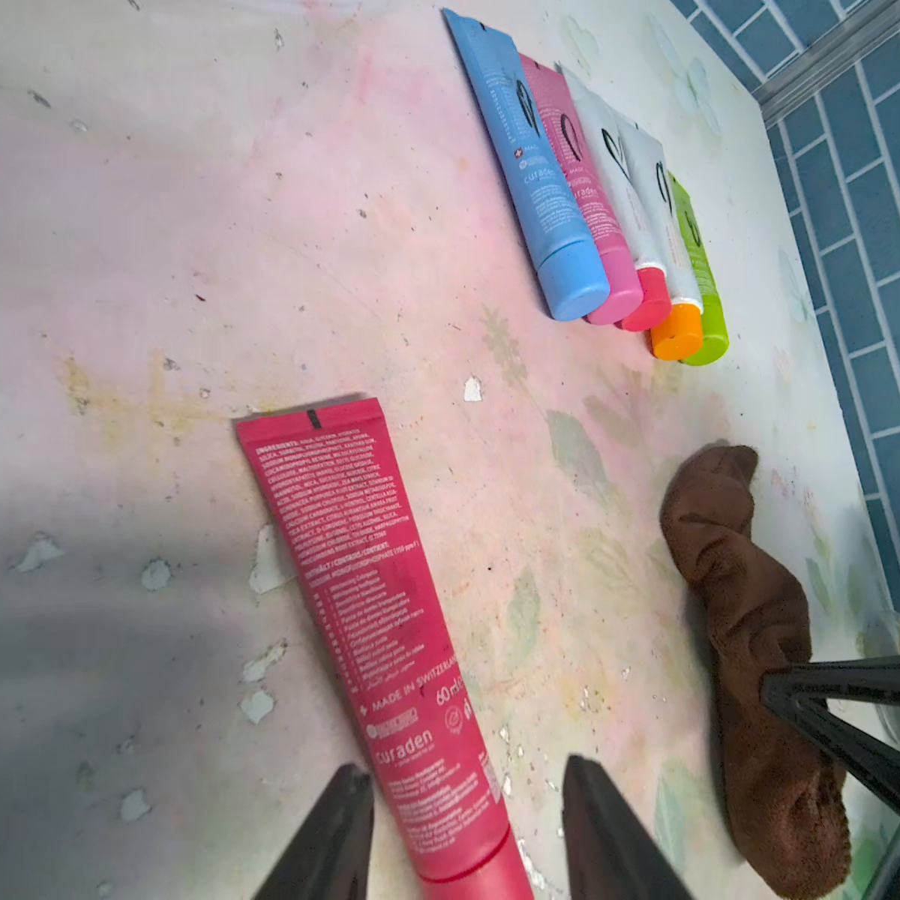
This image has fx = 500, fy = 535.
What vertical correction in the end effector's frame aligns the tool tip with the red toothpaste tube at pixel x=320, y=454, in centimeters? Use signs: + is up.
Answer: 2.7
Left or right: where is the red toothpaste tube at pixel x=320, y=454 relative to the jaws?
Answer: left
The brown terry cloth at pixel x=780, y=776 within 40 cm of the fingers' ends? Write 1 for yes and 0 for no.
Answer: 1
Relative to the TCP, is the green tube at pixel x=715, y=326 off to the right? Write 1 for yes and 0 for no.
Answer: 1
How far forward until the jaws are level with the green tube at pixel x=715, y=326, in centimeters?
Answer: 24.8
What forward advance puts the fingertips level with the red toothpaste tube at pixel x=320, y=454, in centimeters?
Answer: 7.3
